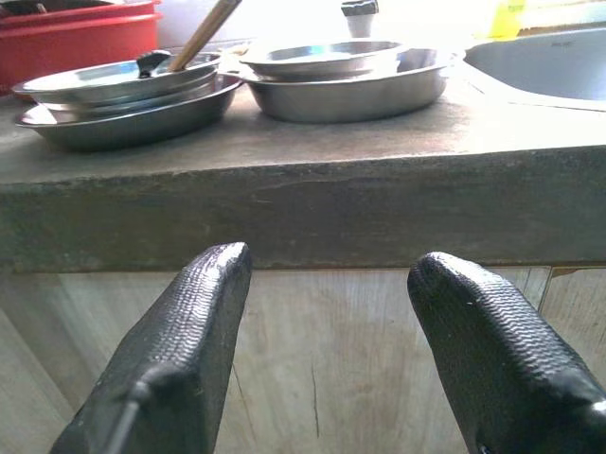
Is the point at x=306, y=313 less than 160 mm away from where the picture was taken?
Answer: No
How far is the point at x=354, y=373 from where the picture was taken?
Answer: About 350 mm
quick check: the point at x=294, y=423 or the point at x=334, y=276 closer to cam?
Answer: The point at x=334, y=276
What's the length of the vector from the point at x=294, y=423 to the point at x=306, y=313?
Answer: About 161 mm
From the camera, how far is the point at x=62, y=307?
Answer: About 341 mm
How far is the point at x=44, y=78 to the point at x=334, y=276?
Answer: About 285 mm
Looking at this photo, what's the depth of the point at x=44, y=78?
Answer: About 315 mm
